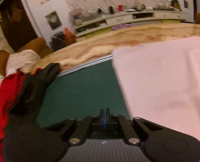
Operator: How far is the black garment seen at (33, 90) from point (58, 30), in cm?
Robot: 172.6 centimetres.
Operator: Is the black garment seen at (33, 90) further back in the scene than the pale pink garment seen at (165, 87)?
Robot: Yes.
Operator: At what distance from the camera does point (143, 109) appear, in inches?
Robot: 5.4 inches.
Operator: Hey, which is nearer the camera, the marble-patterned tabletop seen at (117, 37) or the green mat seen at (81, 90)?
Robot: The green mat.
